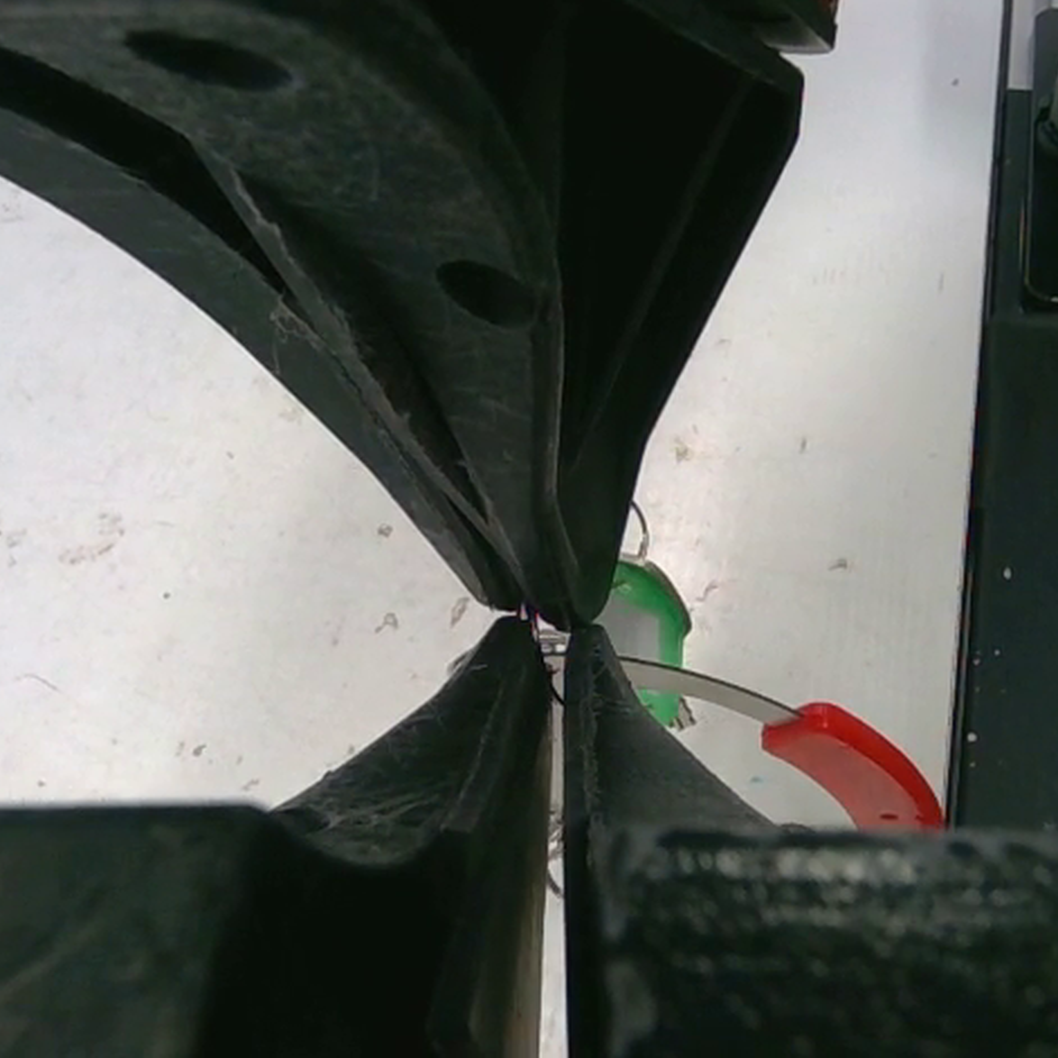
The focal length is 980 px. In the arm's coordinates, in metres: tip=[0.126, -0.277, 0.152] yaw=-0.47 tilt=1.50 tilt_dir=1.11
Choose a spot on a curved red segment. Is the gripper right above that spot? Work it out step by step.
Curved red segment: pixel (834, 749)
Where the gripper would land: (554, 640)
Error right in the picture ≈ 0.045 m
Error up in the picture ≈ -0.006 m
Picture right, in the arm's axes = (cos(yaw), sin(yaw)) = (cos(-0.47), sin(-0.47)) = (0.892, -0.453)
Picture up, in the arm's axes = (-sin(yaw), cos(yaw)) = (0.453, 0.892)
Move = error right · picture right + error up · picture up = 0.045 · (0.892, -0.453) + (-0.006) · (0.453, 0.892) = (0.037, -0.026) m
New position = tip + move = (0.126, -0.277) + (0.037, -0.026) = (0.163, -0.303) m
Distance to move = √(0.037² + (-0.026)²) = 0.045 m
Lined up (within 0.02 m)? 0.045 ≥ 0.02, so no
